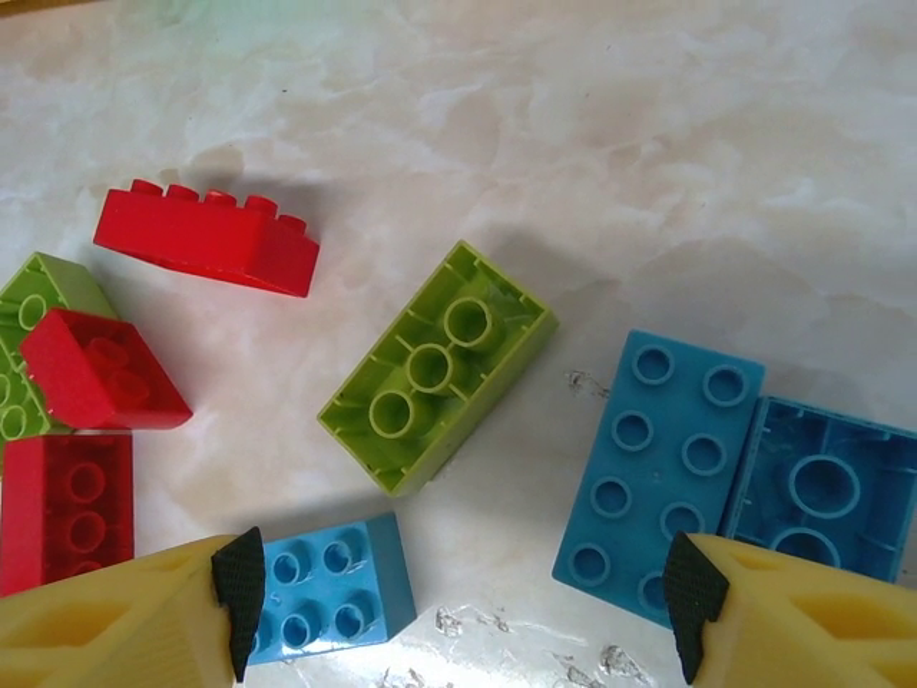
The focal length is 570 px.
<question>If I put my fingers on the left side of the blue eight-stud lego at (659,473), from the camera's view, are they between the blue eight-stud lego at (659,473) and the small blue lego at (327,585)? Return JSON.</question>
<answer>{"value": "yes"}</answer>
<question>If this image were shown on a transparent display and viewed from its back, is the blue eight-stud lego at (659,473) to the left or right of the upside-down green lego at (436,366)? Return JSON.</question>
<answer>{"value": "left"}</answer>
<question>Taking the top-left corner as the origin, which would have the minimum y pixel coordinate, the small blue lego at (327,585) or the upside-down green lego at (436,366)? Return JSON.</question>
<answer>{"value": "the upside-down green lego"}</answer>
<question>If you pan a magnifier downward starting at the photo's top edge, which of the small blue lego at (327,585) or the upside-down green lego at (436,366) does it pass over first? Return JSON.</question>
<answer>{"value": "the upside-down green lego"}</answer>
